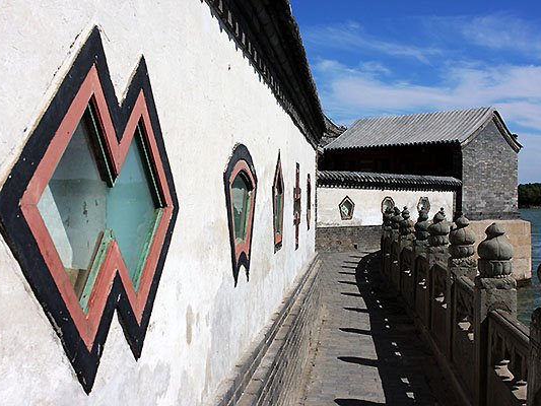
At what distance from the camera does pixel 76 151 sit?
1630 mm

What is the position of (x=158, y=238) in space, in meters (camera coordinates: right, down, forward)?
(-0.42, 0.13, 2.23)

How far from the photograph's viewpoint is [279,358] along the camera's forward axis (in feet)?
15.9

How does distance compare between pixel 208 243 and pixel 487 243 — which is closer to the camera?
pixel 208 243

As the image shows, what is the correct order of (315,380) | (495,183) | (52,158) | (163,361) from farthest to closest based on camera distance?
1. (495,183)
2. (315,380)
3. (163,361)
4. (52,158)

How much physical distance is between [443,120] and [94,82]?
3469 centimetres

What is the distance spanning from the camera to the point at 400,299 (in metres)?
11.4

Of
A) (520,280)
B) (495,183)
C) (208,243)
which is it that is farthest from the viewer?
(495,183)

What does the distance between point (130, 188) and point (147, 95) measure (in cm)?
33

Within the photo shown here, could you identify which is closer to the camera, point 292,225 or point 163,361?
point 163,361

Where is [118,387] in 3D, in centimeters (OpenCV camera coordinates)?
(-49, 59, 189)

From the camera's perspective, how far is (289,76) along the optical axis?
6183 millimetres

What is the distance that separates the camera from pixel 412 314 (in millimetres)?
9828

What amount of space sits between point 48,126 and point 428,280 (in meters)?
7.40

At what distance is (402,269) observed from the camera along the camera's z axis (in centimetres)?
1153

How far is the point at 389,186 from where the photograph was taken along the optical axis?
24.7 metres

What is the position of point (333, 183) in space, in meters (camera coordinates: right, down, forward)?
(2.37, -0.75, 22.38)

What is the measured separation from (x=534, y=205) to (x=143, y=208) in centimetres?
8591

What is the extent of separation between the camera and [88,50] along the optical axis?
1.61 m

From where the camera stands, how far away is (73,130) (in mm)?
1541

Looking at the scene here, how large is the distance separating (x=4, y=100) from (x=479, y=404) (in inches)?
191

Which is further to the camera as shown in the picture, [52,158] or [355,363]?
[355,363]

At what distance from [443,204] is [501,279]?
24.0m
